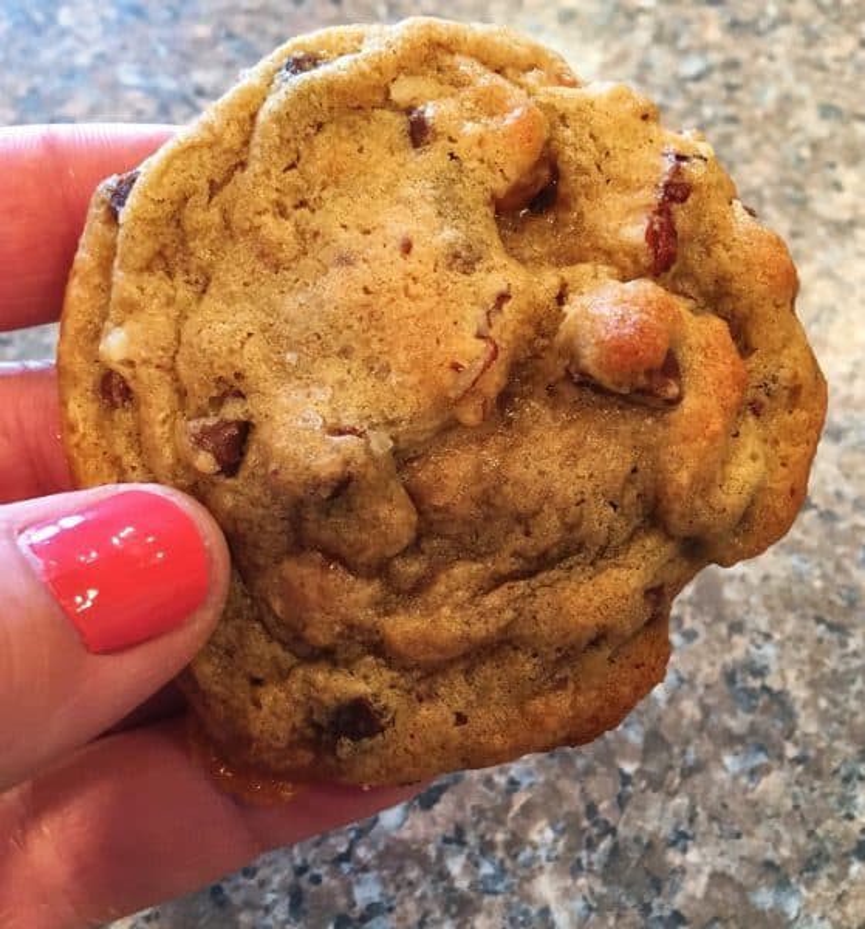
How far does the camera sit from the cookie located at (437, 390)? The camera is 15.4 centimeters from the cookie located at (437, 390).
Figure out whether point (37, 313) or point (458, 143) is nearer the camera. Point (458, 143) sits closer.
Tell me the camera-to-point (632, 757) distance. About 20.8 centimeters.
